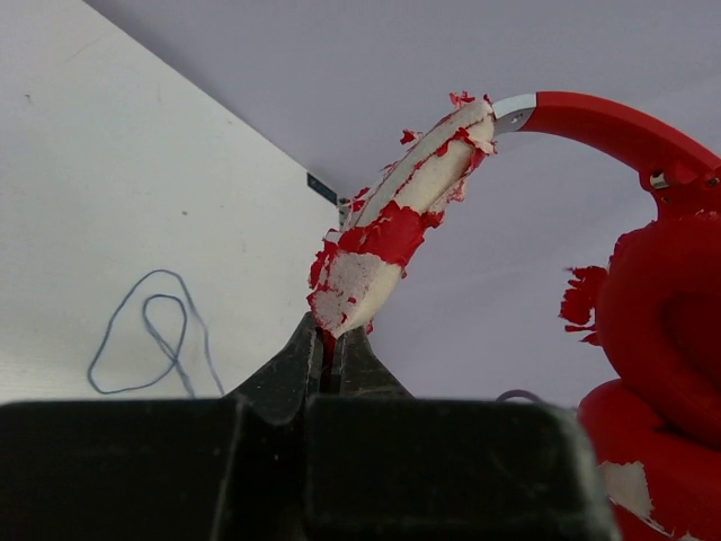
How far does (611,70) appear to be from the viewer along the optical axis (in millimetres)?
690

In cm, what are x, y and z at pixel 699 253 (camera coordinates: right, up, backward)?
(10.5, 0.7, -13.2)

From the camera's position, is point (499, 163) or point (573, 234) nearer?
point (573, 234)

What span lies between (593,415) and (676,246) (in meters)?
0.064

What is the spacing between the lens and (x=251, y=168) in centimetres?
74.0

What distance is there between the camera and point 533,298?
778 millimetres

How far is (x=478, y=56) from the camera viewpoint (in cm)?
65.3

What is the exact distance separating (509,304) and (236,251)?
0.485 m

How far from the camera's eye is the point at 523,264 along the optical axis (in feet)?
2.629

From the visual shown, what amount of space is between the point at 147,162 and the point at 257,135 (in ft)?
0.829

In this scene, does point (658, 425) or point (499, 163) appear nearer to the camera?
point (658, 425)

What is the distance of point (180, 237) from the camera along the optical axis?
58.4 centimetres

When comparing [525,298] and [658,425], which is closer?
[658,425]

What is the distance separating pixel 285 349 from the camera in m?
0.107

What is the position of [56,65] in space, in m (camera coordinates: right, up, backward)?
(-0.328, 0.232, -0.486)

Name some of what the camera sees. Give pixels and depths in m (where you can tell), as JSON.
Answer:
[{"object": "white bench", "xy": [103, 169], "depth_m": 0.508}, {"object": "headband", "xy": [394, 231], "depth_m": 0.126}, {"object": "headphones", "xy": [608, 125], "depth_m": 0.138}, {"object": "thin cable", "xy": [161, 295]}]

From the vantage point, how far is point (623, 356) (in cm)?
15.5

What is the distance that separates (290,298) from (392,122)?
0.357 meters
